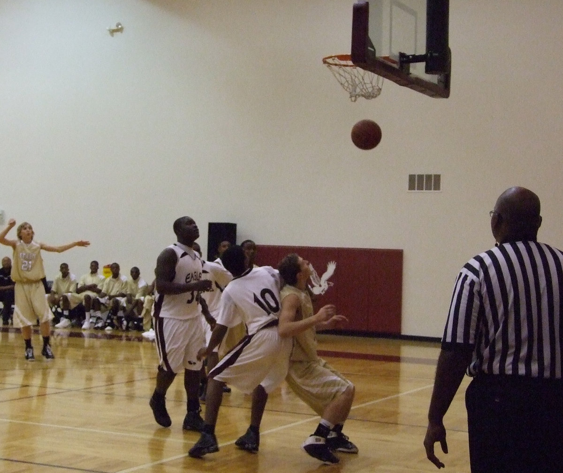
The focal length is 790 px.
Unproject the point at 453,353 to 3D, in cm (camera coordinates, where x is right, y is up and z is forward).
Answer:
(64, -44, 297)

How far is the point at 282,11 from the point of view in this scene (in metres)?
16.3

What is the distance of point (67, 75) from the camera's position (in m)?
18.8

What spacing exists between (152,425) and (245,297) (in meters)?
1.66

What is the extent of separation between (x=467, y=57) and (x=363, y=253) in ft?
13.7

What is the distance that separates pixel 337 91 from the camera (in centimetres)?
1577

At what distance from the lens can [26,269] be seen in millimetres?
10820

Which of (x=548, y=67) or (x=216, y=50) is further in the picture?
(x=216, y=50)

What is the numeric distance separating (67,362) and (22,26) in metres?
11.3

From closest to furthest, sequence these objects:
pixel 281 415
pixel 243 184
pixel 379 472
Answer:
1. pixel 379 472
2. pixel 281 415
3. pixel 243 184

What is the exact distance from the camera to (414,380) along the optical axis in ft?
33.2

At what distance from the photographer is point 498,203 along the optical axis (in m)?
3.13

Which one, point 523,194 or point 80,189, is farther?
point 80,189

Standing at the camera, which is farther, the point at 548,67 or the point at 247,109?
the point at 247,109

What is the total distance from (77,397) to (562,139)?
9.71 metres

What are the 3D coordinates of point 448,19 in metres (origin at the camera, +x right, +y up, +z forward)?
(1.45, 1.88, 6.90)

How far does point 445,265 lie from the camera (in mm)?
14820

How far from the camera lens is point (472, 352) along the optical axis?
118 inches

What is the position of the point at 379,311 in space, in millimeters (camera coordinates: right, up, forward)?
(1889, -1454, 15336)

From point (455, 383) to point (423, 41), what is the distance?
4789 millimetres

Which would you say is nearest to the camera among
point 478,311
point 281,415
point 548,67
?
point 478,311

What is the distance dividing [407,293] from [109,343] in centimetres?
562

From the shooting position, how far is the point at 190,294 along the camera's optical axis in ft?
22.6
